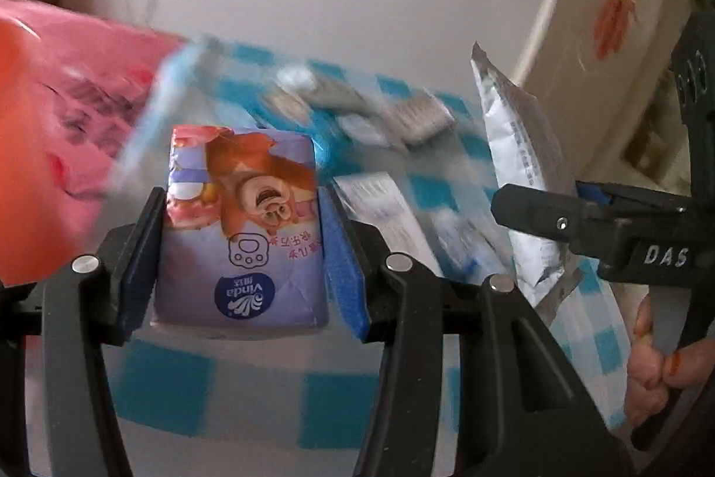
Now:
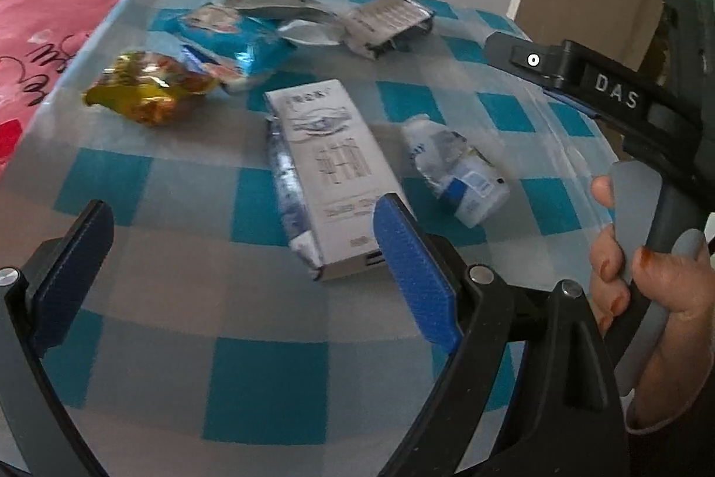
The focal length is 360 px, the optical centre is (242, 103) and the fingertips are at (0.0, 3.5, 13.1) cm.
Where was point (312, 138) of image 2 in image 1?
[375, 223]
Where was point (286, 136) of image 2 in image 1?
[355, 219]
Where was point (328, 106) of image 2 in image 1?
[385, 198]
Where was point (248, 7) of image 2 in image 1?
[315, 98]
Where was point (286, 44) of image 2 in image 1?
[345, 137]
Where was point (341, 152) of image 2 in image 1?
[397, 238]
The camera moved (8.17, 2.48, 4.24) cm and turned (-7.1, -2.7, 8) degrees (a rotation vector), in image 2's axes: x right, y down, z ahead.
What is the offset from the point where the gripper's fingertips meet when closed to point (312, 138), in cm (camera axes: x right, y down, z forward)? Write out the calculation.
Same point in image 1: (375, 223)
Lens distortion: too large to triangulate
Depth by eye ~ 20.9 cm
Right of the camera = (x - centre x) * depth / focal length = (312 - 242) * 20.9 / 360 = 4.1 cm
Down from the camera = (y - centre y) * depth / focal length = (138 - 103) * 20.9 / 360 = 2.0 cm
From the fingertips = (right, down, depth) - fingertips = (4.1, 2.0, 20.9) - (0.0, 3.5, 13.1) = (4.1, -1.5, 7.8) cm
Is that point where the fingertips would close? no
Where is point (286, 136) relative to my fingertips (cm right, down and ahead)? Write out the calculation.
Same point in image 1: (355, 219)
Lens distortion: too large to triangulate
Depth by eye ~ 21.1 cm
Right of the camera = (x - centre x) * depth / focal length = (286 - 242) * 21.1 / 360 = 2.6 cm
Down from the camera = (y - centre y) * depth / focal length = (136 - 103) * 21.1 / 360 = 1.9 cm
From the fingertips = (right, down, depth) - fingertips = (2.6, 1.9, 21.1) - (0.0, 3.5, 13.1) = (2.6, -1.6, 8.0) cm
Is that point where the fingertips would close? no
